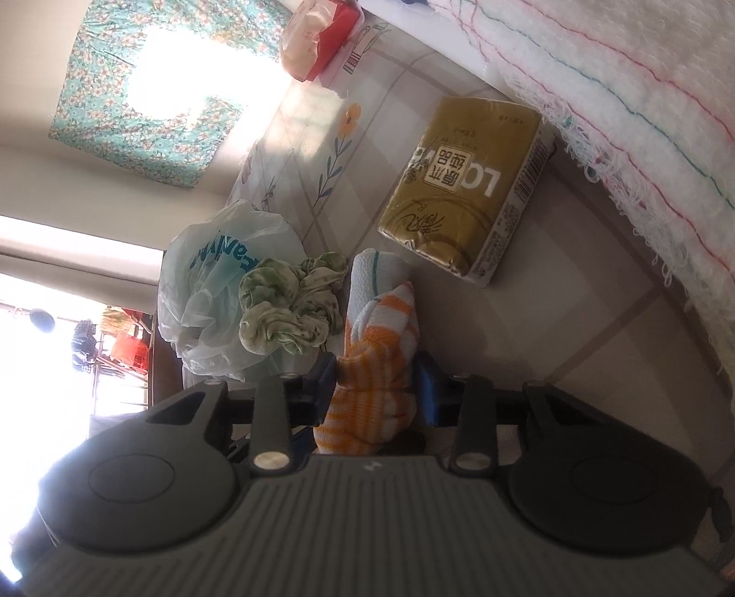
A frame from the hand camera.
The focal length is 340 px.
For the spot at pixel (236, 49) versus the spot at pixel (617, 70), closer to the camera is the spot at pixel (617, 70).
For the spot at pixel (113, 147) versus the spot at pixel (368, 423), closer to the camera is the spot at pixel (368, 423).
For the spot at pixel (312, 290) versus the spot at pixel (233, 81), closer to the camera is the spot at pixel (312, 290).
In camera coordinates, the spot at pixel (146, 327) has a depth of 1.79 metres.
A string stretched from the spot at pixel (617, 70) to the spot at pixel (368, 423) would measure 0.14 metres.
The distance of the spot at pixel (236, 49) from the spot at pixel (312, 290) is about 1.79 metres.
